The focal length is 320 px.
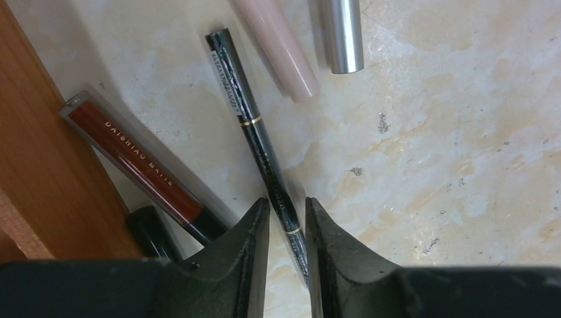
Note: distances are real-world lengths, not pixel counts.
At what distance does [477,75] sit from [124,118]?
15.4cm

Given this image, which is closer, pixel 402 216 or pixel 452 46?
pixel 452 46

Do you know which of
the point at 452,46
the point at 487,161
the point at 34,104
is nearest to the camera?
the point at 34,104

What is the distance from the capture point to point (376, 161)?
0.494 ft

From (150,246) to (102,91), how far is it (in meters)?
0.07

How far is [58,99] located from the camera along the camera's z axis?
121mm

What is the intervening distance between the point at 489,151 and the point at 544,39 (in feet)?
0.18

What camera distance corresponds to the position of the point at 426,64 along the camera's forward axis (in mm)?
134

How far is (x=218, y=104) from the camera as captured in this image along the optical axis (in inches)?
5.19

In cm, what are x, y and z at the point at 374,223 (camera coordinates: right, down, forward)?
(5.0, 3.4, 16.6)

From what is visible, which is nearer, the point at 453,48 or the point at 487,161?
the point at 453,48

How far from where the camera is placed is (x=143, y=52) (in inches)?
4.74

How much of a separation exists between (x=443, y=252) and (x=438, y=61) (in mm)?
109

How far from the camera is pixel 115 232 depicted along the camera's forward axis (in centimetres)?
13.1

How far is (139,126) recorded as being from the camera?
0.433ft

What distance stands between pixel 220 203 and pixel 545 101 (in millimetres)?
163

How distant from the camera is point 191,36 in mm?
120

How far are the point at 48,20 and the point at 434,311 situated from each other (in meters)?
0.14

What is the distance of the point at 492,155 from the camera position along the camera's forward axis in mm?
156

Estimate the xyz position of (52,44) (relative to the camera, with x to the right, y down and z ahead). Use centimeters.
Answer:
(-8.4, -4.2, 11.6)

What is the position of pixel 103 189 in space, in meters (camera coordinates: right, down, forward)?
(-0.074, 0.013, 0.132)

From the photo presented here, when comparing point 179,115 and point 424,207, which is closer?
point 179,115

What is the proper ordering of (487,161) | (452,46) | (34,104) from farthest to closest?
(487,161)
(452,46)
(34,104)
